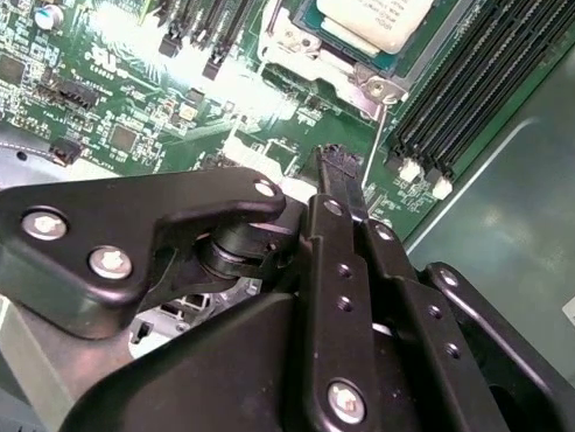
> distance the spot at pixel (498, 383) and the cpu cover near (310, 40)
16 centimeters
> distance the spot at pixel (159, 223) and the spot at pixel (304, 312)
3 centimeters
> distance the spot at pixel (97, 201) and the spot at pixel (260, 320)
4 centimeters
> distance the spot at pixel (55, 99) and the spot at pixel (97, 152)
3 centimeters
> Which is the more faraway one, the cpu cover near (310, 40) or the spot at pixel (97, 201)?
the cpu cover near (310, 40)
> whether the spot at pixel (97, 152) is farther from the viewer than the spot at pixel (304, 312)
(Y/N)
Y
> Does the spot at pixel (260, 320) lie farther from the camera than the spot at pixel (498, 383)? (Y/N)
N
